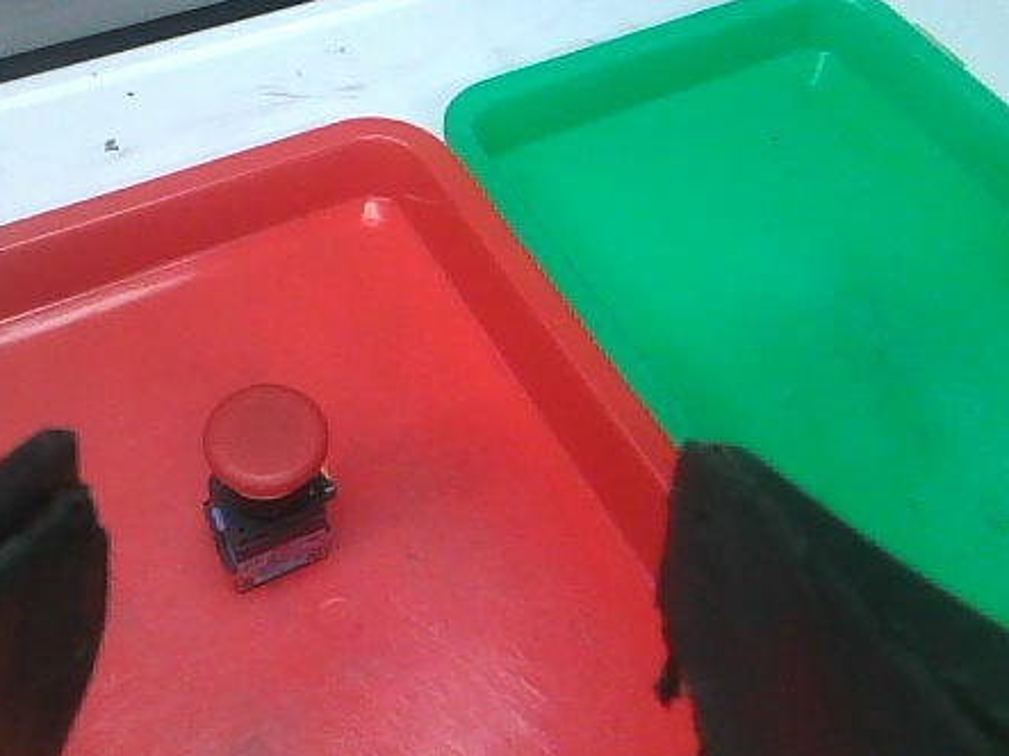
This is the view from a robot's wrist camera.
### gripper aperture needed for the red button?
Something like 0.037 metres.

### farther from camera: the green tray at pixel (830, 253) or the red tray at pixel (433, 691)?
I think the green tray.

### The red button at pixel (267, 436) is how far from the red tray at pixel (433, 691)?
Around 0.107 metres.

